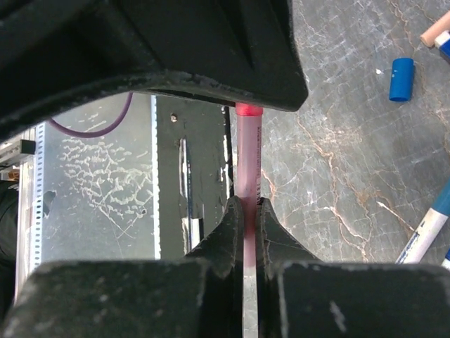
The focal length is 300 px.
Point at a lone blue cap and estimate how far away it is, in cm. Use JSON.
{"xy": [402, 79], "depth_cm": 23.1}
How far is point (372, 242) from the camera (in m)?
0.25
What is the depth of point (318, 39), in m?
0.29
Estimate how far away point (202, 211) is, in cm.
35.4
